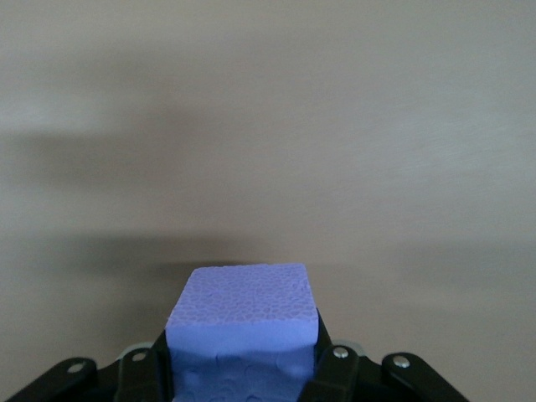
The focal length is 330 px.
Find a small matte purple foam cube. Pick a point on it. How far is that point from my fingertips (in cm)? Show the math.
Where the fingertips would meet: at (248, 320), depth ≈ 16.4 cm
Small matte purple foam cube: at (243, 326), depth ≈ 12.5 cm
Ahead = object depth - fingertip depth = 12.5 - 16.4 = -3.9 cm
Right of the fingertips ≈ 0.0 cm
Down from the fingertips ≈ -1.2 cm
Distance = √(ahead² + right² + down²) = √((-3.9)² + 0.0² + (-1.2)²) = 4.1 cm
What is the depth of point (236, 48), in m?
0.245
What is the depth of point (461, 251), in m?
0.239
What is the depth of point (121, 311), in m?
0.252
